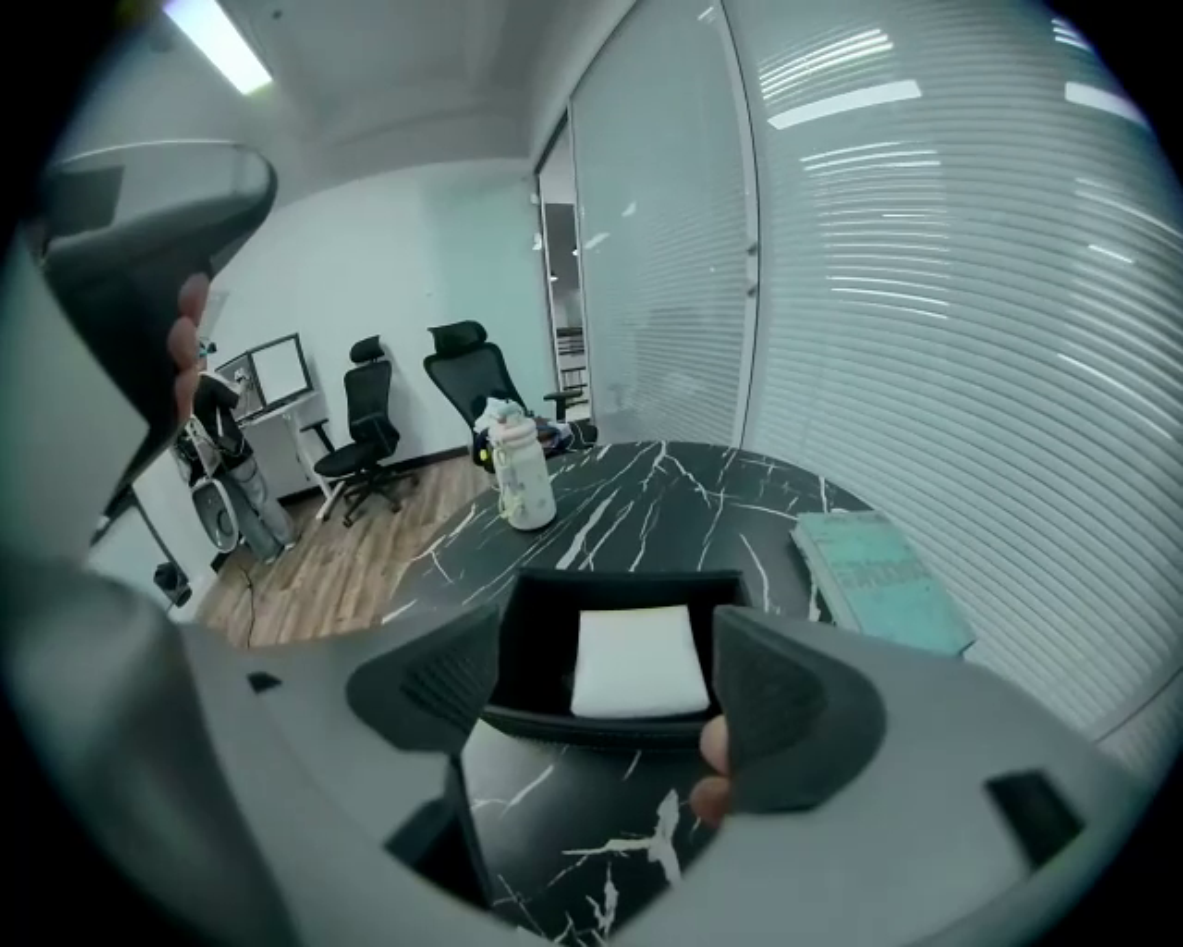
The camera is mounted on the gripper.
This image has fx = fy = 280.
**Question:** Find the distance between the bottle at 520,461 and the camera.
**Answer:** The depth is 371 mm.

**Question:** How wide should I open the fingers to get around the bottle at 520,461?
**Answer:** I'd say 67 mm.

